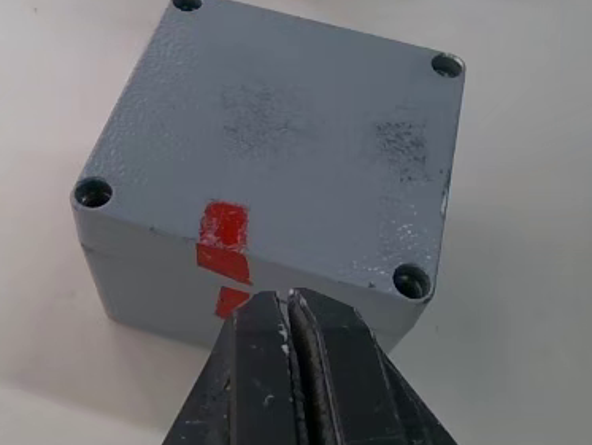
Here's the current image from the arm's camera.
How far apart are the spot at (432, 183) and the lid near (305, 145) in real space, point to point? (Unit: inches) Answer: approx. 1.1in
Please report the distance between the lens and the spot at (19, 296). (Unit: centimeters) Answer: approx. 16.9cm
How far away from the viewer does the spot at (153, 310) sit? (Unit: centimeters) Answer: approx. 15.5cm
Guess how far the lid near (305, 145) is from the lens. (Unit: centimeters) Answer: approx. 14.3cm
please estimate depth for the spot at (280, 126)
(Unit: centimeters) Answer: approx. 14.5cm
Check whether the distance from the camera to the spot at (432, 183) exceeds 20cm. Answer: no
